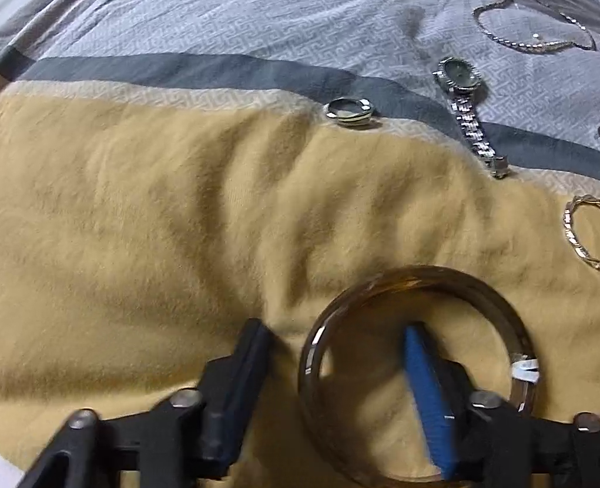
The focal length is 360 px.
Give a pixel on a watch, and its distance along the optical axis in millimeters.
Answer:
[466, 102], 150 millimeters

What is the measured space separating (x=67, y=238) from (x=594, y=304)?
0.661 feet

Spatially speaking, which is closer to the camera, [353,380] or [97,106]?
[353,380]

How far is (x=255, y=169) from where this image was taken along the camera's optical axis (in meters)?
0.13

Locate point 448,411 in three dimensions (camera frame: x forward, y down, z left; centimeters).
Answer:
(7.0, 3.8, -3.2)

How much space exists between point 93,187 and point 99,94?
62 millimetres

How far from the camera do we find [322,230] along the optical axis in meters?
0.12

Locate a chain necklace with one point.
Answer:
(534, 31)

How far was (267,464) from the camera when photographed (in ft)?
0.29

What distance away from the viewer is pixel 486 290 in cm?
10.1

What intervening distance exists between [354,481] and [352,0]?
243mm

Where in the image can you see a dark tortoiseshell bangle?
[481, 287]

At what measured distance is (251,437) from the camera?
0.09 m

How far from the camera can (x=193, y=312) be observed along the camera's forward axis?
0.352 ft

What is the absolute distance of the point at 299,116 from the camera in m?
0.14

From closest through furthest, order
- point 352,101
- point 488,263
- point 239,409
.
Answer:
point 239,409, point 488,263, point 352,101

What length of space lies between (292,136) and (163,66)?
88 mm

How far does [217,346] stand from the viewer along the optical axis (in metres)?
0.10

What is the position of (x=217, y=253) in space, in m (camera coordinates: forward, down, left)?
(0.115, 0.003, 0.027)

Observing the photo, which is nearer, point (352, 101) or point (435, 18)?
point (352, 101)
